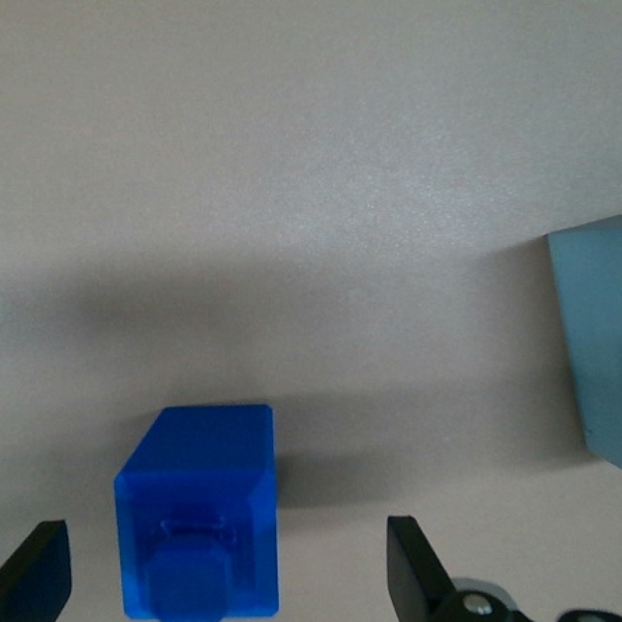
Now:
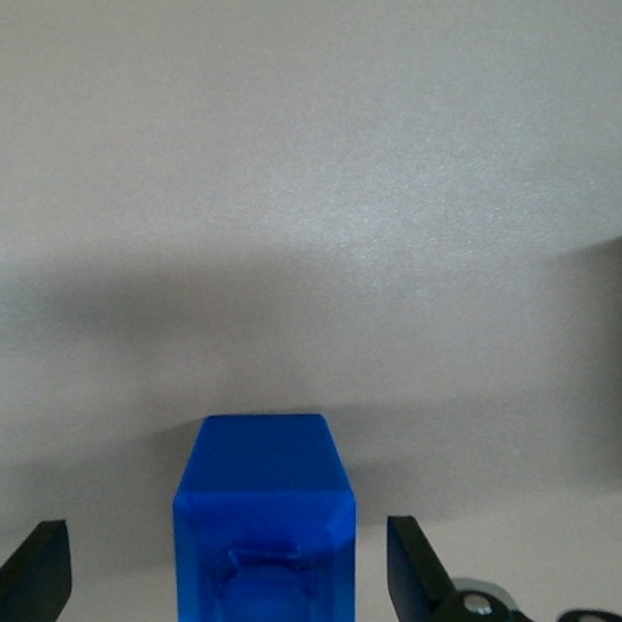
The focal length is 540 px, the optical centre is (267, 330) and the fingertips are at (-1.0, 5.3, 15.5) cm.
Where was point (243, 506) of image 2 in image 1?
[174, 483]
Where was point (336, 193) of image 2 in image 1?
[273, 202]
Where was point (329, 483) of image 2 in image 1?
[252, 462]
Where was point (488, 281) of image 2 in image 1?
[416, 280]
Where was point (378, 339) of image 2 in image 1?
[316, 336]
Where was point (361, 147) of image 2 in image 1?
[295, 159]
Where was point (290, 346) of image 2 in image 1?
[237, 343]
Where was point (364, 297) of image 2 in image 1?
[302, 297]
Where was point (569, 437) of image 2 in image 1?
[495, 423]
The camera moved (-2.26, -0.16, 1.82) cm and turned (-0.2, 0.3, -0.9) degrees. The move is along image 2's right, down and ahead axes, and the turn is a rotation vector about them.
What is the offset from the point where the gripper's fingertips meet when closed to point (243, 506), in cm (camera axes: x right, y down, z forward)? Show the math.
Same point in image 1: (174, 483)
Lens distortion: small
Corrected for the turn = (174, 483) rotated by (0.2, -0.3, 0.9) degrees = (169, 480)
Shift in x = 169 - 243 = -74 px
Pixels from centre = 169 - 267 = -98 px
Depth = (focal length × move right - pixels from centre × move ahead) / shift = (540 × (-2.26) - (-98) × 1.82) / (-74) = (-1220.4 - (-178.36)) / (-74) = -1042.04 / (-74) = 14.1 cm
Right of the camera = (x - centre x) × depth / focal length = (243 - 267) × 14.1 / 540 = -0.6 cm
Down from the camera = (y - centre y) × depth / focal length = (506 - 330) × 14.1 / 540 = 4.6 cm
From the fingertips = (right, down, depth) - fingertips = (-0.6, 4.6, 14.1) - (-1.0, 5.3, 15.5) = (0.4, -0.7, -1.4) cm
Is that point where the fingertips would close? yes
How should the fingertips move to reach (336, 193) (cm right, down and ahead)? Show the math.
Same point in image 1: (273, 202)
Lens distortion: small
Corrected for the turn = (273, 202) rotated by (0.2, -0.3, 0.9) degrees = (272, 200)
Shift in x = 272 - 336 = -64 px
Pixels from centre = 272 - 267 = 5 px
Depth = (focal length × move right - pixels from centre × move ahead) / shift = (540 × (-2.26) - 5 × 1.82) / (-64) = (-1220.4 - 9.1) / (-64) = -1229.5 / (-64) = 19.2 cm
Right of the camera = (x - centre x) × depth / focal length = (336 - 267) × 19.2 / 540 = 2.5 cm
Down from the camera = (y - centre y) × depth / focal length = (193 - 330) × 19.2 / 540 = -4.9 cm
From the fingertips = (right, down, depth) - fingertips = (2.5, -4.9, 19.2) - (-1.0, 5.3, 15.5) = (3.5, -10.2, 3.7) cm
Is that point where the fingertips would close? no
